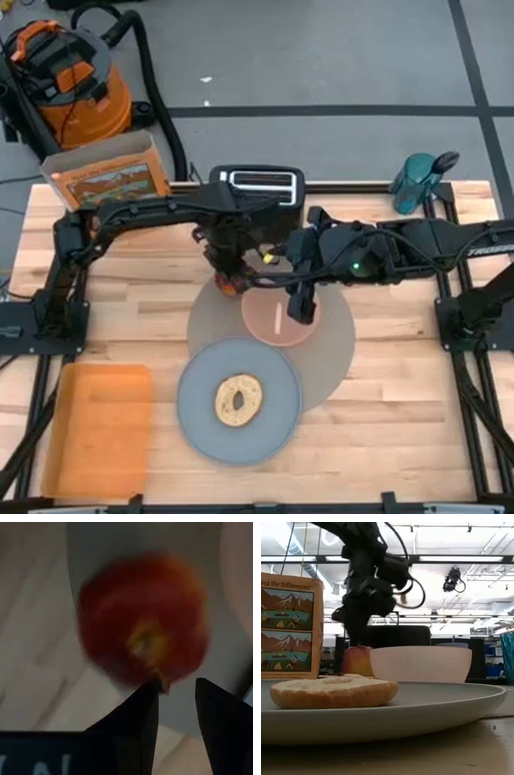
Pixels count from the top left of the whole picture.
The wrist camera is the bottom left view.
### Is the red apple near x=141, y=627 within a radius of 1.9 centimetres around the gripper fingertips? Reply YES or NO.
NO

